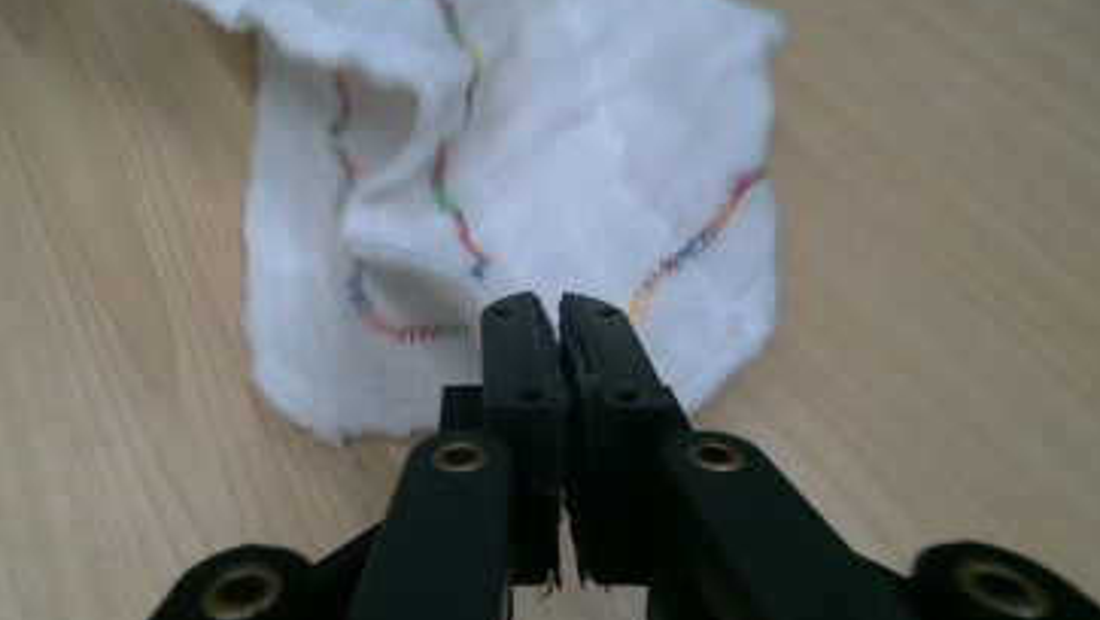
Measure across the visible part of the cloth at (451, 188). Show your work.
True size ~ 15.1 cm
Opposite edges: (250, 188), (770, 188)
Size in pixels = 770 - 250 = 520 px
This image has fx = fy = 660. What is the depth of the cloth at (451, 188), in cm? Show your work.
Depth = focal length * true size / size in pixels = 660 * 15.1 / 520 = 19.2 cm
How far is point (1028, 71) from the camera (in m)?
0.278
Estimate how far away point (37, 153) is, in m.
0.188
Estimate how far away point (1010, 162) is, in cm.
24.3
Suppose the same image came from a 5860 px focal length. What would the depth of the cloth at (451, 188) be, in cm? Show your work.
Depth = focal length * true size / size in pixels = 5860 * 15.1 / 520 = 170.2 cm
